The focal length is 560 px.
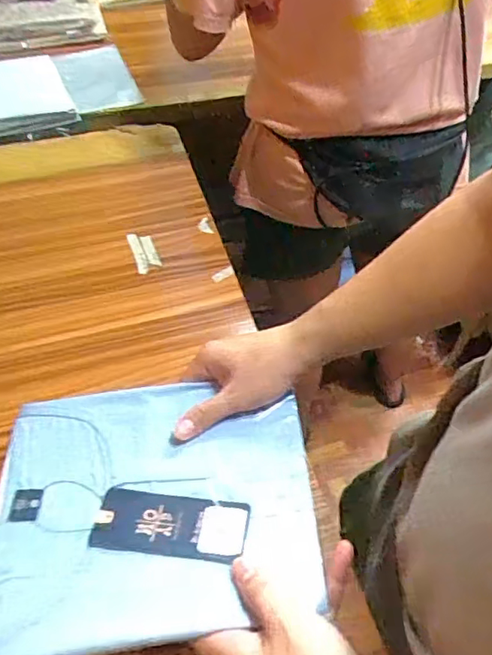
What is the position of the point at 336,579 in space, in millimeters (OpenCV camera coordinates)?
(66, 180, 409)

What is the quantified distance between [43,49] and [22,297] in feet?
2.020

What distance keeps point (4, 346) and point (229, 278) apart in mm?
252

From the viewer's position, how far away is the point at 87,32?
40.53 inches

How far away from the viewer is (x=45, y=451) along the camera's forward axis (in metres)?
0.493

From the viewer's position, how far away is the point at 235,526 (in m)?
0.436

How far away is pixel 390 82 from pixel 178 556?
595 mm

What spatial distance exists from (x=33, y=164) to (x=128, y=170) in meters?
0.139

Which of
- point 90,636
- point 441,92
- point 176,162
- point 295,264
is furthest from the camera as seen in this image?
point 295,264

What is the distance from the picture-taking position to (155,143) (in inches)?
33.05

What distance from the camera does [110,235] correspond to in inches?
27.98

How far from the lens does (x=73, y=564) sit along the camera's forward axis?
431mm

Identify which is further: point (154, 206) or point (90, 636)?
point (154, 206)

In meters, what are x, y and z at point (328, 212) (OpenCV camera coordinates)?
(0.121, -0.168, 0.802)

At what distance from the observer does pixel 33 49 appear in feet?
3.311

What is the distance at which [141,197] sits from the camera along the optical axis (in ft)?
2.492

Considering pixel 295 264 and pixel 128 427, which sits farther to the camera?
pixel 295 264

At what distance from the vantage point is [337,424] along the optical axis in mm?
1484

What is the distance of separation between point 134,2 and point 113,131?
0.483 m

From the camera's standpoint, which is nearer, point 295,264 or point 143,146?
point 143,146

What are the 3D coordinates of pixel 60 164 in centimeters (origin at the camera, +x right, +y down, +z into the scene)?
(-26.9, -23.9, 81.3)

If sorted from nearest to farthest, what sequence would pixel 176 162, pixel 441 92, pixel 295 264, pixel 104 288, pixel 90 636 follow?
1. pixel 90 636
2. pixel 104 288
3. pixel 441 92
4. pixel 176 162
5. pixel 295 264

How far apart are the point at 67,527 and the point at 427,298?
331 mm
